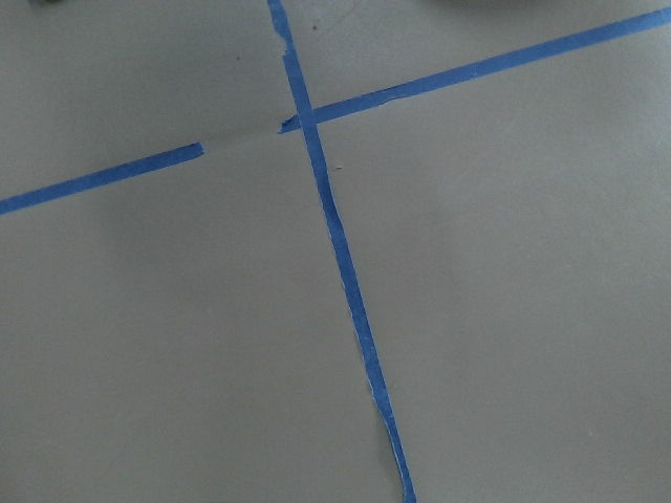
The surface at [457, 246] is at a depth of 31.4 centimetres.
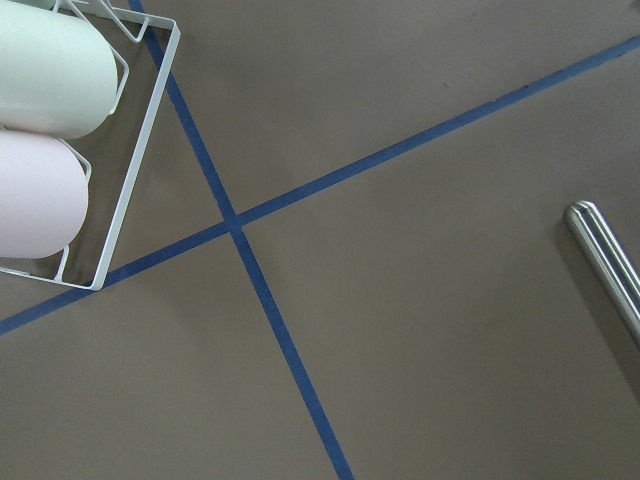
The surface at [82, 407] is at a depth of 33.6 centimetres.
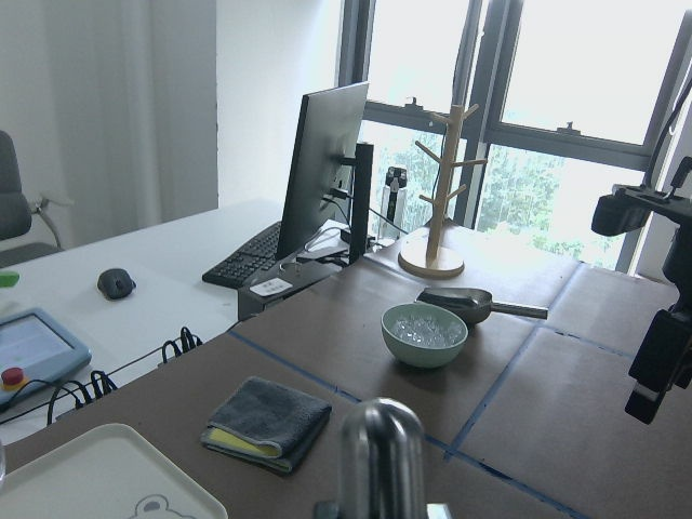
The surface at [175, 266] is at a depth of 128.0 centimetres.
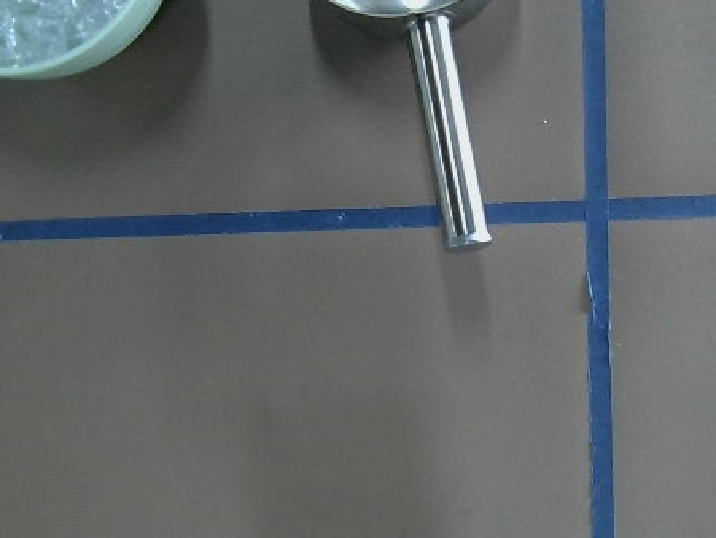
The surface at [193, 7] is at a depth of 36.1 centimetres.
